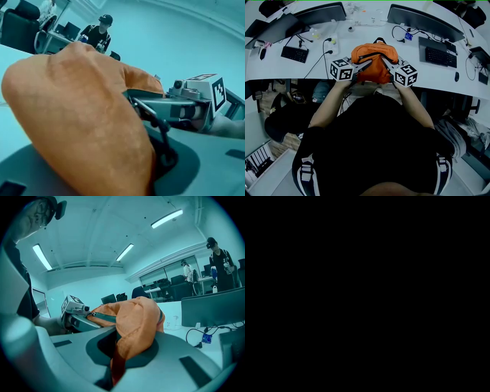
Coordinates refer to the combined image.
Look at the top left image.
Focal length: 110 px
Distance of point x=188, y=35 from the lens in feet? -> about 6.0 ft
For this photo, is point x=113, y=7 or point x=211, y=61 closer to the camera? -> point x=211, y=61
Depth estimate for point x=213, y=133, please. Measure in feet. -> about 0.6 ft
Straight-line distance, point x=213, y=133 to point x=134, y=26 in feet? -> about 9.1 ft
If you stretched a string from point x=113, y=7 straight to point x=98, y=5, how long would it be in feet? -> about 1.6 ft
